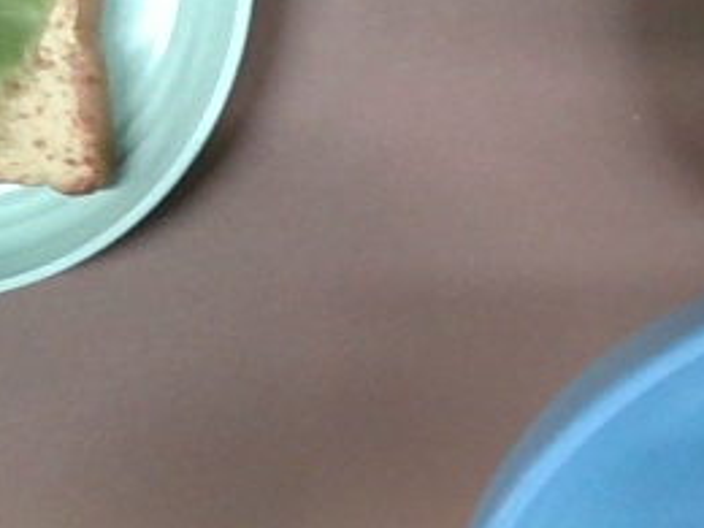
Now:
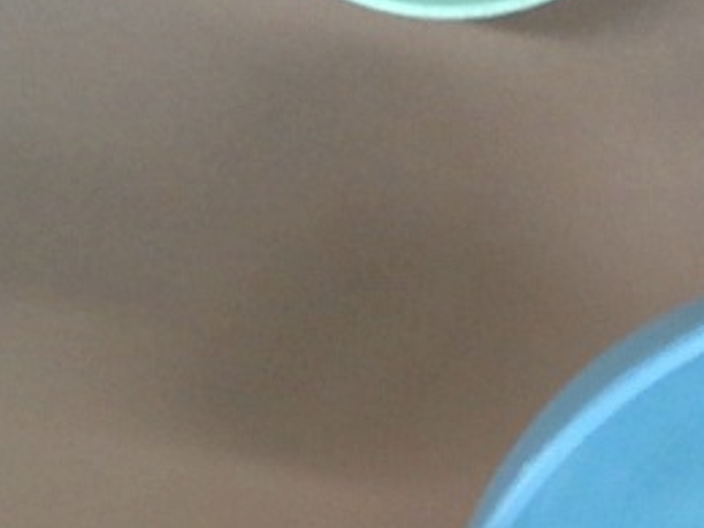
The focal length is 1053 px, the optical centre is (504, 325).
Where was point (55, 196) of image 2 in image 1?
hidden
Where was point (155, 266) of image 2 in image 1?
out of view
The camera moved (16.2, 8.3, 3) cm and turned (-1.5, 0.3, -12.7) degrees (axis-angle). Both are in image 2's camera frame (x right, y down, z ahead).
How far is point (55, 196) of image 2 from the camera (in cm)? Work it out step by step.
Match in image 1: hidden, so can't triangulate
Depth by eye ≈ 31.9 cm
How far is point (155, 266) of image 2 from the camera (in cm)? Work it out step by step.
Match in image 1: out of view, so can't triangulate
Depth by eye ≈ 32.8 cm
